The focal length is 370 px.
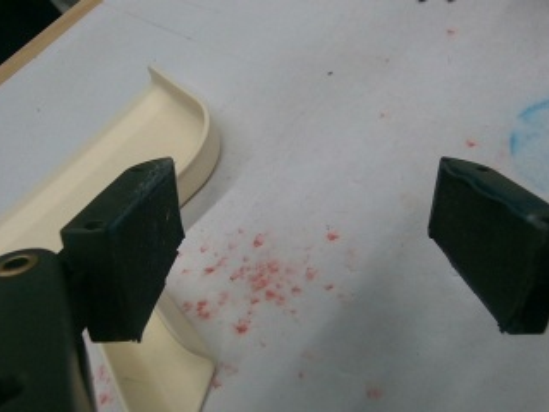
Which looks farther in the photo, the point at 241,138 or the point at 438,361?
the point at 241,138

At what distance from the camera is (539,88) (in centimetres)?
15.3

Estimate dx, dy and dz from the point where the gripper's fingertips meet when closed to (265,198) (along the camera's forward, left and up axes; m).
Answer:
(0.066, 0.013, -0.001)

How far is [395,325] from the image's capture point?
0.127 m

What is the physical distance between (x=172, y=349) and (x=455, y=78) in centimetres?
17.2

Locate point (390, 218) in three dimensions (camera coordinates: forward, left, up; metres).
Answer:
(0.147, -0.046, -0.005)

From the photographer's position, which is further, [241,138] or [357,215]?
[241,138]

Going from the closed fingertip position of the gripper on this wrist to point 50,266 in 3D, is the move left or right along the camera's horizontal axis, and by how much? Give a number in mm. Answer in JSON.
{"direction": "left", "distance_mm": 51}

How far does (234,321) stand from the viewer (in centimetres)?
14.8

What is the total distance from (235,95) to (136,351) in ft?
0.471

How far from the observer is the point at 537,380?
106 mm

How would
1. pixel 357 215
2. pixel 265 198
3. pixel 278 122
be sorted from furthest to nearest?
1. pixel 278 122
2. pixel 265 198
3. pixel 357 215

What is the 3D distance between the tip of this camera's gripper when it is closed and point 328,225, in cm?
5.1

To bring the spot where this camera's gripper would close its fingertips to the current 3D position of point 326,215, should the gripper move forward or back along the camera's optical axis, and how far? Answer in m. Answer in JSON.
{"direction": "forward", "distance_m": 0.050}

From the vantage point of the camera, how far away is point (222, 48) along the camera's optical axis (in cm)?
24.7

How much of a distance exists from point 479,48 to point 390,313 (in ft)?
0.440

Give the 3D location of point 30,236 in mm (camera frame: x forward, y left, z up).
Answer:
(214, 138, -17)

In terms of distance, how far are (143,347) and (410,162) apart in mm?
135

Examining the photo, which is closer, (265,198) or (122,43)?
(265,198)

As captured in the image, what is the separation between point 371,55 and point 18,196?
0.231 meters

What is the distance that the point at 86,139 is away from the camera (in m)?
0.247

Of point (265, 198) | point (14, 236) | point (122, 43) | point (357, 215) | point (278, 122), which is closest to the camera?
point (357, 215)

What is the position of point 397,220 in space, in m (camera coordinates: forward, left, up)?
(0.146, -0.049, -0.006)

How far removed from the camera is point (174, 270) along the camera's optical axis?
17.0cm

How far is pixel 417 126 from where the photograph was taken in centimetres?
16.4

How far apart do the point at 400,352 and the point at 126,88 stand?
0.240m

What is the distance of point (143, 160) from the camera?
21.4 centimetres
